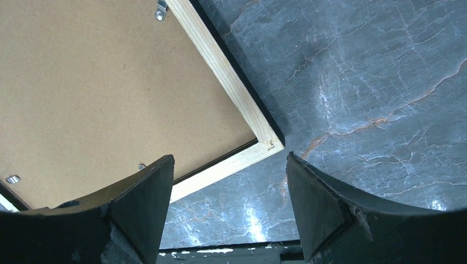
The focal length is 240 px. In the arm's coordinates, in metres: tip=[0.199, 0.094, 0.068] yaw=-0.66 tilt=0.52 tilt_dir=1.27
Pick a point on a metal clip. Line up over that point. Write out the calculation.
Metal clip: pixel (161, 12)
Spot straight below the gripper: (244, 125)
Error right in the image ≈ -0.065 m
Error up in the image ≈ 0.087 m
Image right, in the arm's axes = (cos(yaw), sin(yaw)) = (cos(-0.66), sin(-0.66)) = (0.790, -0.613)
Image up, in the arm's axes = (-sin(yaw), cos(yaw)) = (0.613, 0.790)
Move = error right × image right + error up × image up = -0.065 × (0.790, -0.613) + 0.087 × (0.613, 0.790) = (0.002, 0.109) m
Target = tip + move = (0.199, 0.094) + (0.002, 0.109) = (0.201, 0.203) m
Length of the move = √(0.002² + 0.109²) = 0.109 m
Lined up to begin with (within 0.02 m)? 0.109 ≥ 0.02, so no
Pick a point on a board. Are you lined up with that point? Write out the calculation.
Board: pixel (124, 90)
Spot straight below the gripper: (244, 125)
Error right in the image ≈ -0.110 m
Error up in the image ≈ 0.026 m
Image right, in the arm's axes = (cos(yaw), sin(yaw)) = (cos(-0.66), sin(-0.66)) = (0.790, -0.613)
Image up, in the arm's axes = (-sin(yaw), cos(yaw)) = (0.613, 0.790)
Move = error right × image right + error up × image up = -0.110 × (0.790, -0.613) + 0.026 × (0.613, 0.790) = (-0.071, 0.088) m
Target = tip + move = (0.199, 0.094) + (-0.071, 0.088) = (0.128, 0.182) m
Length of the move = √((-0.071)² + 0.088²) = 0.113 m
Lined up (within 0.02 m)? 0.113 ≥ 0.02, so no
